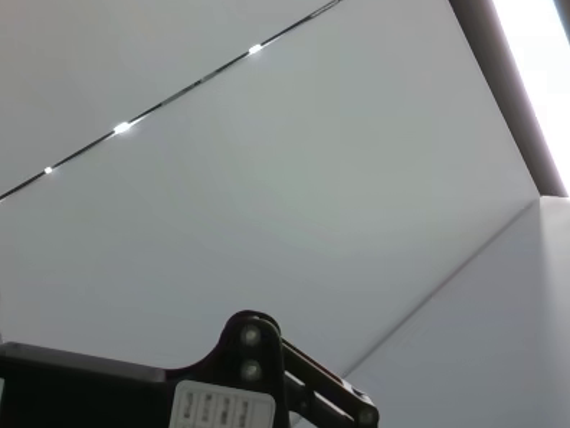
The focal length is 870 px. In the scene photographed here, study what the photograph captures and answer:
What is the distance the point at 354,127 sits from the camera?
98.8 cm

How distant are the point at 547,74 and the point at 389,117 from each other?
2223 mm

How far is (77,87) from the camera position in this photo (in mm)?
810

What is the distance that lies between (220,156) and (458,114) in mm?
333

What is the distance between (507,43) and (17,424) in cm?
297.3

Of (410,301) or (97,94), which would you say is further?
(410,301)

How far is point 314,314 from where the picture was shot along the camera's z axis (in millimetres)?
950

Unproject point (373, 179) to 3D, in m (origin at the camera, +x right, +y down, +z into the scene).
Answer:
(0.101, -0.040, 0.999)

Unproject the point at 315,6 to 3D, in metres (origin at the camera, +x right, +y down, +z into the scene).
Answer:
(0.034, -0.230, 0.964)

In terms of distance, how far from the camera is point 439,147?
1.052 meters

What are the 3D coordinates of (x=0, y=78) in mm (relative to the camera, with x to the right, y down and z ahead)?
(-253, -121, 768)

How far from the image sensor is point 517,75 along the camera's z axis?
10.131 feet

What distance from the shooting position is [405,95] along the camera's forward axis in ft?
3.376

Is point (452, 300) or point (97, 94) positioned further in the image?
point (452, 300)

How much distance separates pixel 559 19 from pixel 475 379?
7.833 feet

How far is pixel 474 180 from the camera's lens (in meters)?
1.079

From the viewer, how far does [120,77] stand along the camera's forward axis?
835 millimetres

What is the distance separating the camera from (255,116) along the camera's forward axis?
922 mm

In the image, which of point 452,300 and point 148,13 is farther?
point 452,300

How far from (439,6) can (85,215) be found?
0.515m

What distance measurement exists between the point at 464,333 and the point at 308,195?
0.222m
